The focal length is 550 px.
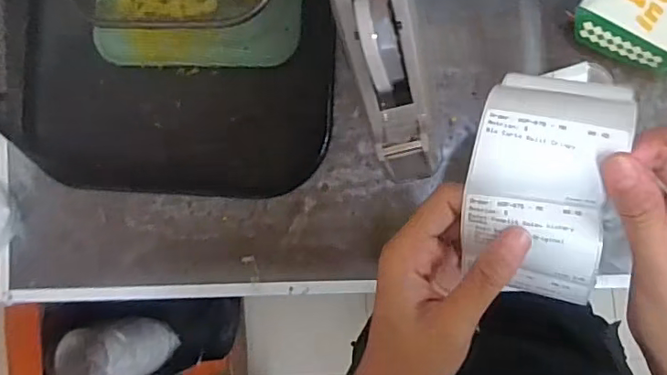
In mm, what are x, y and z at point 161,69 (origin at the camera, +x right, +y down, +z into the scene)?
(-177, -122, 591)

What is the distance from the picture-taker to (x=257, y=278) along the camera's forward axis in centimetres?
56.5

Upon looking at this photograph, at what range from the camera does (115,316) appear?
1.13 metres

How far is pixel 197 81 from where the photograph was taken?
586 mm

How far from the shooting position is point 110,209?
23.58 inches

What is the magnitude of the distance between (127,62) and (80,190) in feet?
0.47

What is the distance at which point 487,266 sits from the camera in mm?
241

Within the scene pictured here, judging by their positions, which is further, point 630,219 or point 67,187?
point 67,187

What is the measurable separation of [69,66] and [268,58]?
222 mm

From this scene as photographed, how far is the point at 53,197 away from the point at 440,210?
0.49m

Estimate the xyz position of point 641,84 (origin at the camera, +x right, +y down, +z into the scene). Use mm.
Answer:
(287, -96, 487)

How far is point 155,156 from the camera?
59.6cm

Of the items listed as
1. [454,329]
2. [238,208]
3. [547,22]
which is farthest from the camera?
[238,208]

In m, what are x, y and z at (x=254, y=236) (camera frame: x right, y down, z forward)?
(-0.078, 0.050, 0.567)

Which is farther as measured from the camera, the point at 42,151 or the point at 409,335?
the point at 42,151

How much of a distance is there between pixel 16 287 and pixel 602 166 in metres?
0.61

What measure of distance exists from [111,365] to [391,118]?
0.90 meters

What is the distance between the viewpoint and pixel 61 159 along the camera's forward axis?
2.005 ft

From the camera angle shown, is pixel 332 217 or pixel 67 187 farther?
pixel 67 187

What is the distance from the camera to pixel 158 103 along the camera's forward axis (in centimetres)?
59.6

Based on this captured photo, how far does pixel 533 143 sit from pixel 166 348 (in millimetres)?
1157

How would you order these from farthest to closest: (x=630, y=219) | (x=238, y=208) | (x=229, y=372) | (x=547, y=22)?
(x=229, y=372) > (x=238, y=208) > (x=547, y=22) > (x=630, y=219)

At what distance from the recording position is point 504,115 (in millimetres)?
234
